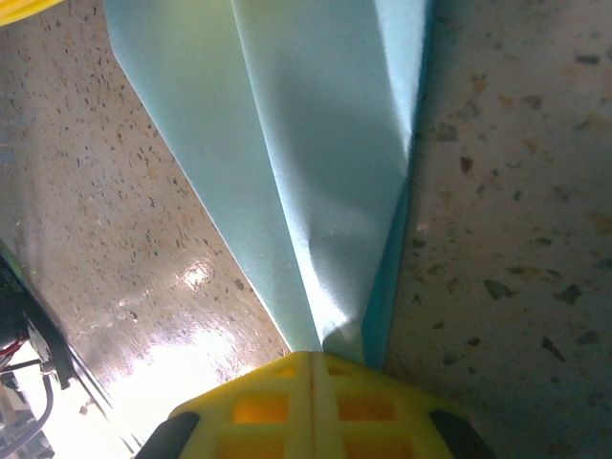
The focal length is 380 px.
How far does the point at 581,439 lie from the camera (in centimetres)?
6.0

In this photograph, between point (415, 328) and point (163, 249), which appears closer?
point (415, 328)

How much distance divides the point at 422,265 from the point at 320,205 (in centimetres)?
2.3

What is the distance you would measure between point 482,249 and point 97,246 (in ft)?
0.582

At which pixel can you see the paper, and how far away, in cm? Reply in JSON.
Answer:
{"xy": [325, 143], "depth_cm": 7.0}

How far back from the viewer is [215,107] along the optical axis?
90 mm

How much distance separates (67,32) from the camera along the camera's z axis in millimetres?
128

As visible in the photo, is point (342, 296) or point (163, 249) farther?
point (163, 249)

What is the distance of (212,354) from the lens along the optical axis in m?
0.137

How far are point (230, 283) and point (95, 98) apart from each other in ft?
0.274

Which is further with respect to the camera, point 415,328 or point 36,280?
point 36,280

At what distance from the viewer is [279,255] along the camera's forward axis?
3.60 inches

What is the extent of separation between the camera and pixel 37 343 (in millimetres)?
343

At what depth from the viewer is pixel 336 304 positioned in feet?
0.270

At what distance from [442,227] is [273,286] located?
0.159 feet

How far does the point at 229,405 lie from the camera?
6.7cm

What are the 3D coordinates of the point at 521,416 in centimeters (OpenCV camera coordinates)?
(3.8, 3.2, 6.6)

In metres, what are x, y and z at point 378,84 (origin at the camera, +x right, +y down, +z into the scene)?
(0.011, -0.024, 0.060)
